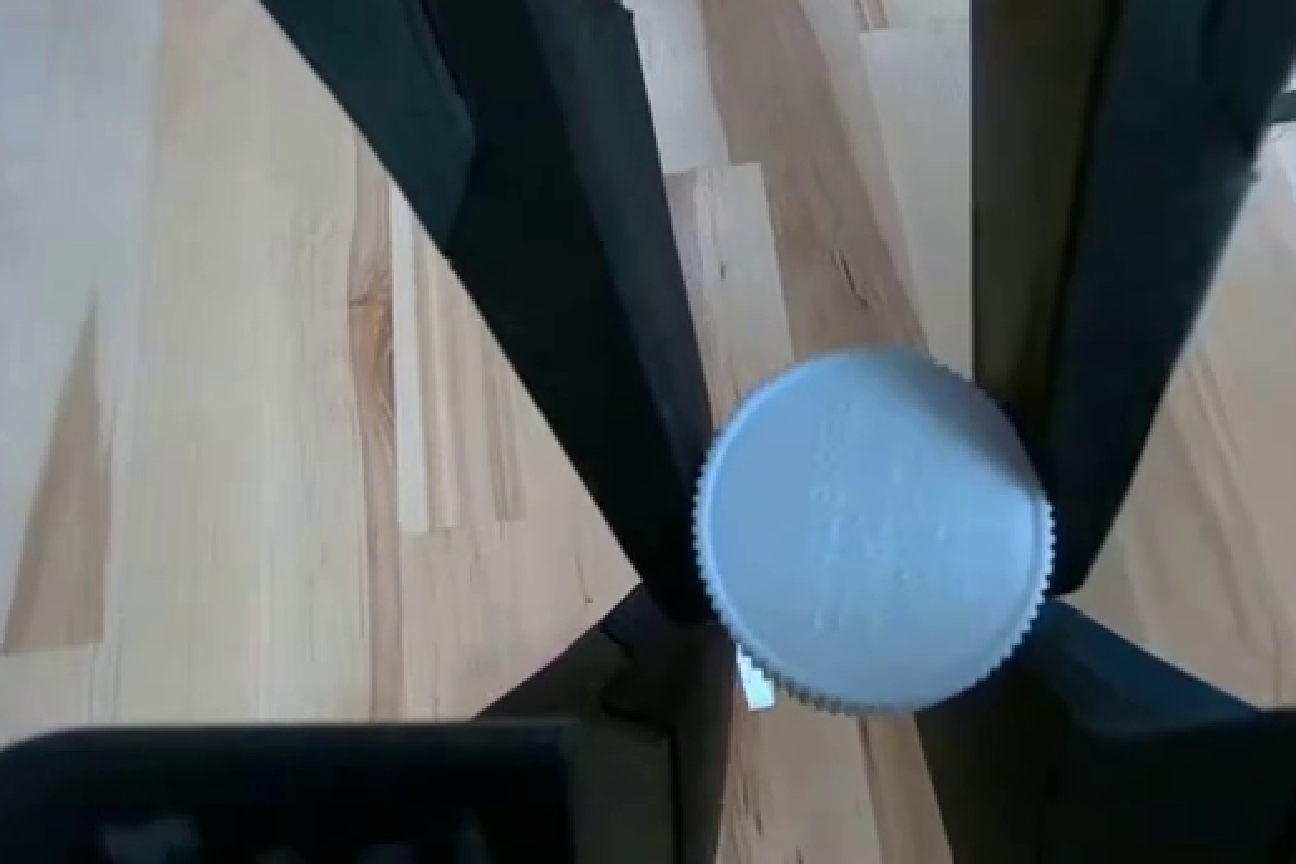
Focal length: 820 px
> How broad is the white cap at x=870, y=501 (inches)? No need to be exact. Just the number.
1
